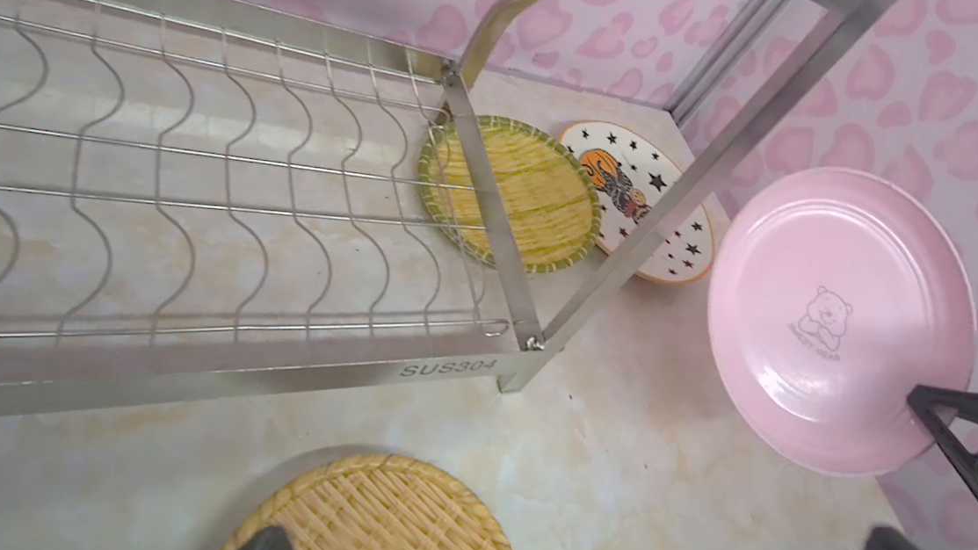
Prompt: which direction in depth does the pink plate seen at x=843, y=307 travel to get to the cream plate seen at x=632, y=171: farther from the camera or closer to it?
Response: farther

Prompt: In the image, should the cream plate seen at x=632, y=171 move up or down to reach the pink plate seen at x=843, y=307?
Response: down

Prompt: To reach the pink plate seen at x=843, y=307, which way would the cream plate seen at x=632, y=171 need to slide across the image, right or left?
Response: right

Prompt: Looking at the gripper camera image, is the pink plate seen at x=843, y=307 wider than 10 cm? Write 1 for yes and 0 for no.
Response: 1

